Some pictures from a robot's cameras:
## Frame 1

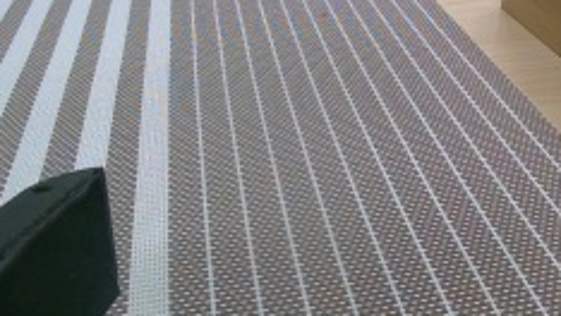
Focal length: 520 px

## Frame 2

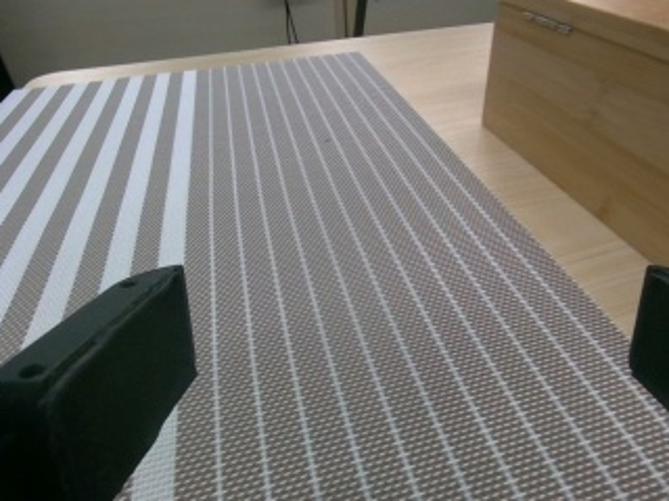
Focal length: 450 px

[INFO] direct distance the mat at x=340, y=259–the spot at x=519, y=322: 8cm
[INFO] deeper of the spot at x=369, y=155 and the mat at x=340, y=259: the spot at x=369, y=155
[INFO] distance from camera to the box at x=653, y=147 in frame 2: 17cm
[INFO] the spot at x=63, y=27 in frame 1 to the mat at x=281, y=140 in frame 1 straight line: 15cm
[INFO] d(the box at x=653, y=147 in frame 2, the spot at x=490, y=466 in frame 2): 14cm
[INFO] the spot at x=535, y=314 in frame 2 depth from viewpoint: 16cm
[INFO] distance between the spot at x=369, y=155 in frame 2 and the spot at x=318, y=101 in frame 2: 10cm
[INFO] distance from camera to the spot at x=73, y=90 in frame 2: 39cm
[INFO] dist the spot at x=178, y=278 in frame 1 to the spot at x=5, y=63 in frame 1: 16cm
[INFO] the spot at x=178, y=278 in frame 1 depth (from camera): 15cm
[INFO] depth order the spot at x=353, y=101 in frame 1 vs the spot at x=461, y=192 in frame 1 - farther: the spot at x=353, y=101 in frame 1
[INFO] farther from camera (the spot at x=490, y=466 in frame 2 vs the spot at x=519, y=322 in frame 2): the spot at x=519, y=322 in frame 2
